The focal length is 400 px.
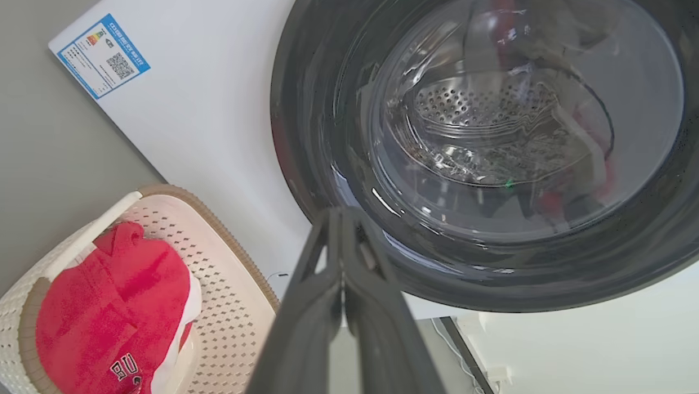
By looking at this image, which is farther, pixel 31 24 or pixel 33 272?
pixel 31 24

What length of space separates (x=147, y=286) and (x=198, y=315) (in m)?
0.095

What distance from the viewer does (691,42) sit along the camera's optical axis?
1.008 feet

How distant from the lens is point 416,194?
1.554 ft

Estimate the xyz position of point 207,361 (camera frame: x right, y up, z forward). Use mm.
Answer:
(-187, -216, 537)

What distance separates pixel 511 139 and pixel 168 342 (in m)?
0.445

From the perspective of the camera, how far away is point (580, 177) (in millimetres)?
444

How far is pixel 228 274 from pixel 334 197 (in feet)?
0.588

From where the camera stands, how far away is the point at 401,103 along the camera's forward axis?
0.415 m

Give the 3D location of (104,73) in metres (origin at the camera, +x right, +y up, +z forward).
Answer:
(-0.281, 0.140, 0.435)

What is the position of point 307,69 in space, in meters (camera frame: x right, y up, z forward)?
(-0.040, 0.121, 0.364)

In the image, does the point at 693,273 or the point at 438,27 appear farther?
the point at 693,273

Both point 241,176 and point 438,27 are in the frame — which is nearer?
point 438,27

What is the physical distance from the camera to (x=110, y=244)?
404 millimetres

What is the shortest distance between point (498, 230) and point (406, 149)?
0.160m

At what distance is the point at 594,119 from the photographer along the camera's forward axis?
40.0 cm

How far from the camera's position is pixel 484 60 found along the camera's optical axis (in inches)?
15.05

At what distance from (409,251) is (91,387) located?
35.0cm

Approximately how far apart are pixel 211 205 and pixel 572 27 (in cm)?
46.4

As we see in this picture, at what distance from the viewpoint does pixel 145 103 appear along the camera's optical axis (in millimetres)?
450

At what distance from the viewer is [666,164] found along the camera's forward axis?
0.381 metres
